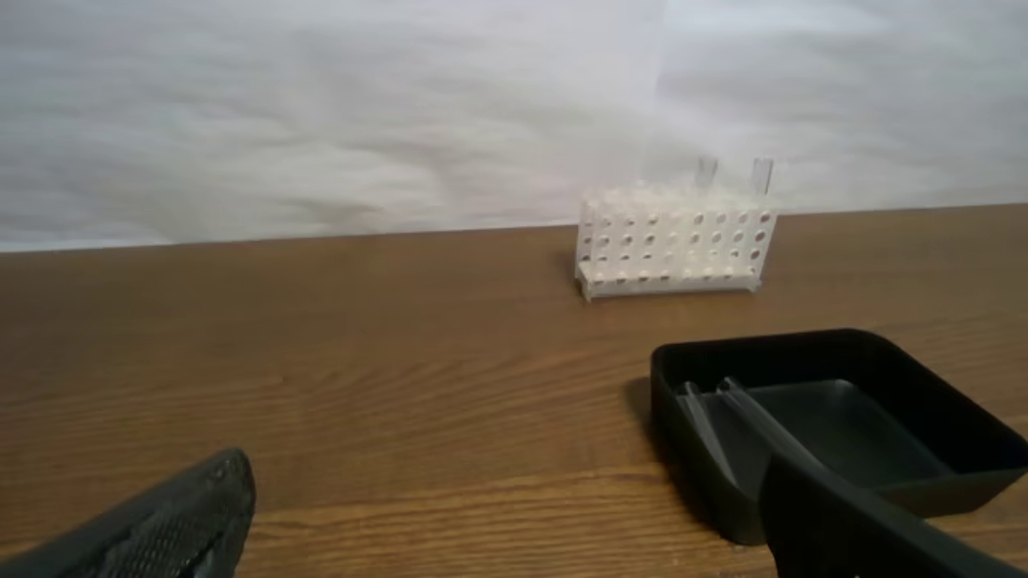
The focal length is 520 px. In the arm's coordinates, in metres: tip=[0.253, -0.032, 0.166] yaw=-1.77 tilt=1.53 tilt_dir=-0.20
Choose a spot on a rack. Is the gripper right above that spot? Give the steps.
Rack: at (675, 249)
Where the gripper would land: below the picture
Gap right in the picture ≈ 0.149 m
Gap up in the picture ≈ 0.379 m
Picture right, in the arm's axes = (cos(yaw), sin(yaw)) = (cos(-1.77), sin(-1.77)) = (-0.198, -0.980)
Picture up, in the arm's axes = (-sin(yaw), cos(yaw)) = (0.980, -0.198)
Move = gap right × picture right + gap up × picture up = 0.149 × (-0.198, -0.980) + 0.379 × (0.980, -0.198) = (0.342, -0.221) m
Goal = tip + move = (0.253, -0.032) + (0.342, -0.221) = (0.595, -0.253) m
Length of the move = √(0.342² + (-0.221)²) = 0.407 m
Lined up (within 0.02 m)? 0.407 ≥ 0.02, so no
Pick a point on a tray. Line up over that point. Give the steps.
Tray: at (819, 419)
Where the gripper would land: below the picture
Gap right in the picture ≈ 0.215 m
Gap up in the picture ≈ 0.210 m
Picture right, in the arm's axes = (cos(yaw), sin(yaw)) = (cos(-1.77), sin(-1.77)) = (-0.198, -0.980)
Picture up, in the arm's axes = (-sin(yaw), cos(yaw)) = (0.980, -0.198)
Move = gap right × picture right + gap up × picture up = 0.215 × (-0.198, -0.980) + 0.210 × (0.980, -0.198) = (0.163, -0.252) m
Goal = tip + move = (0.253, -0.032) + (0.163, -0.252) = (0.416, -0.284) m
Length of the move = √(0.163² + (-0.252)²) = 0.300 m
Lined up before moving (within 0.02 m)? 0.300 ≥ 0.02, so no
